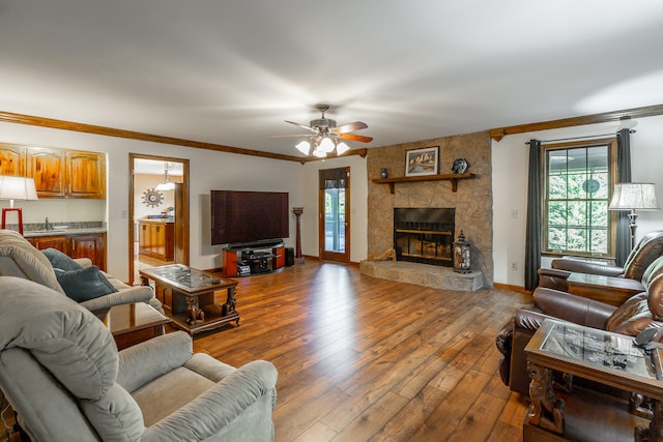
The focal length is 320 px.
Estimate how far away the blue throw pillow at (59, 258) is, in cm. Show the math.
Edge pixels: (41, 250), (74, 270)
Actual span ~ 34.3 cm
Span in pixels = sqrt((74 - 41)**2 + (270 - 250)**2) = 39 px
Distance = focal length * actual span / span in pixels = 320 * 34.3 / 39 = 281.4 cm
